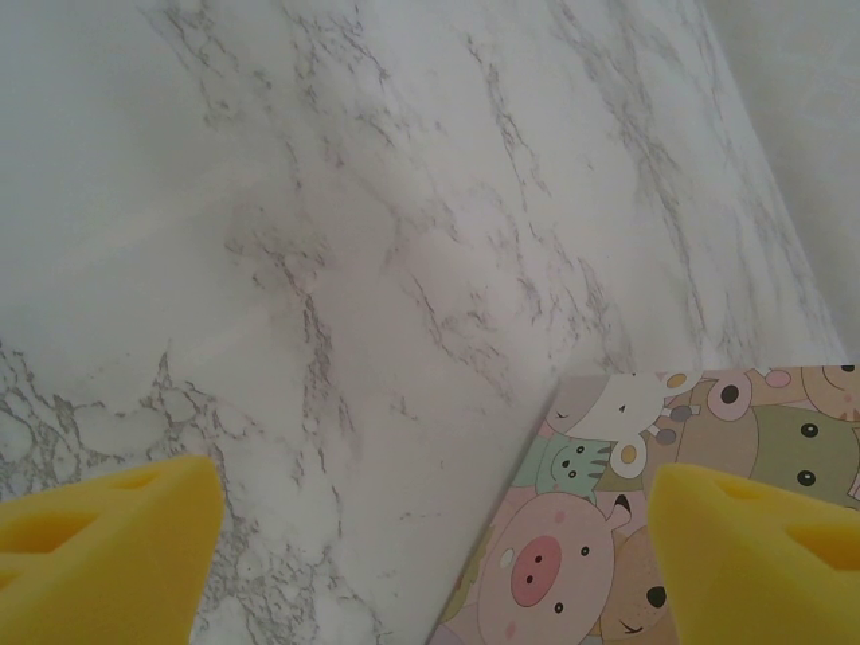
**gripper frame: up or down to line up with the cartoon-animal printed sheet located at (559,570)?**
down

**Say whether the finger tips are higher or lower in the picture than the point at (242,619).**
higher

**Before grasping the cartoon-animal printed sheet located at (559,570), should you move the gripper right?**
yes

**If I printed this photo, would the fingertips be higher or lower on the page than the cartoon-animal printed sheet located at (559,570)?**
higher

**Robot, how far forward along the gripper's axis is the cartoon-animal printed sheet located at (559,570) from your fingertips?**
63 mm

